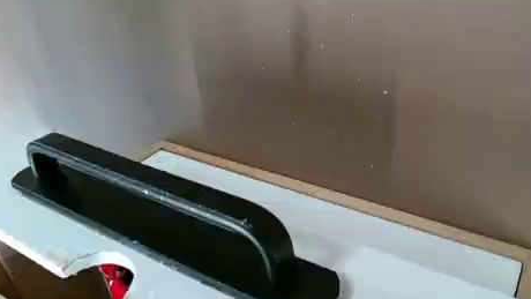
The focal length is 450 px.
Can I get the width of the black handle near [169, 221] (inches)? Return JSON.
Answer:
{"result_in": 1.6}
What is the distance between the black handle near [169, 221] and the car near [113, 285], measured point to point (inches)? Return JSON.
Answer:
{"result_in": 2.8}
